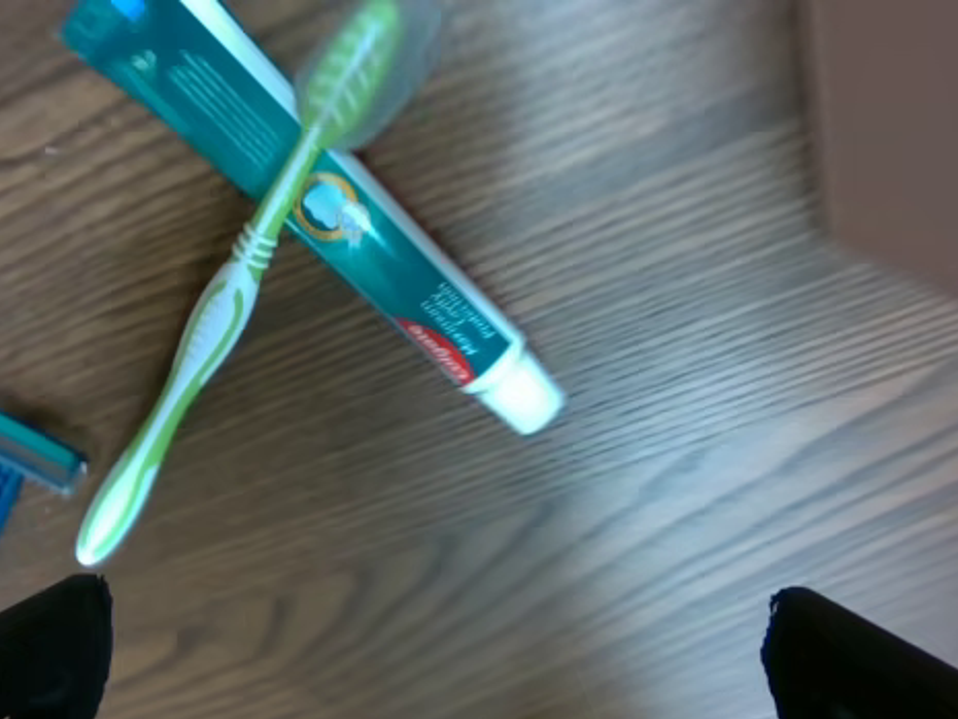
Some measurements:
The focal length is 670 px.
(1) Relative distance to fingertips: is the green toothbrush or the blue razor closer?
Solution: the green toothbrush
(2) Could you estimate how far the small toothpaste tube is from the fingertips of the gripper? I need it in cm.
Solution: 13.2 cm
